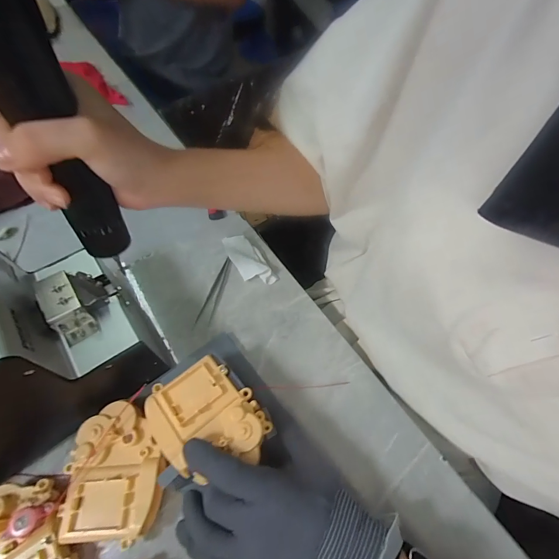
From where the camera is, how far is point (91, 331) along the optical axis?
29.1 cm

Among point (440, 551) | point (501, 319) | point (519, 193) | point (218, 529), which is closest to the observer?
point (519, 193)

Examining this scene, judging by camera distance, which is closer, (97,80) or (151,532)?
(151,532)

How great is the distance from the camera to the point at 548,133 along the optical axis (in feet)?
0.440

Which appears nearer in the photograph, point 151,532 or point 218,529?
point 218,529

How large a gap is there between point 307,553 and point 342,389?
0.137 m

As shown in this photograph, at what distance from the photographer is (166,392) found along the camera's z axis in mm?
278

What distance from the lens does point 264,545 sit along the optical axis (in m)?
0.217

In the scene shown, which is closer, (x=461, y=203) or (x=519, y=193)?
(x=519, y=193)

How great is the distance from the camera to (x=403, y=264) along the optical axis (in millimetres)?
246

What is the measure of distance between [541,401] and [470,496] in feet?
0.505

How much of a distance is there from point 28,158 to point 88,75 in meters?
0.554

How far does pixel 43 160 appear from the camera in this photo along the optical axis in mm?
190

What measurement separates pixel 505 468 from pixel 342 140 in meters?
0.257

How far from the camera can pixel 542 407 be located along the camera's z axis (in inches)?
7.07

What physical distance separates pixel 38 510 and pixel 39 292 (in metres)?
0.165

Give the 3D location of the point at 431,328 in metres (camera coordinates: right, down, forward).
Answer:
(0.109, 0.034, 0.232)

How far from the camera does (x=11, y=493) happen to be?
275 millimetres

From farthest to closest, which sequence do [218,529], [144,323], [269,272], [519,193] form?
[269,272]
[144,323]
[218,529]
[519,193]

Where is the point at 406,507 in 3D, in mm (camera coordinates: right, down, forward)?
(108, 192, 276)

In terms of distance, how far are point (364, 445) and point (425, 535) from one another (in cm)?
7.8

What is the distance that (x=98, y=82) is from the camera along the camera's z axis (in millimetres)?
600

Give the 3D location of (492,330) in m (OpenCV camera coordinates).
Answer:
(0.120, 0.029, 0.181)
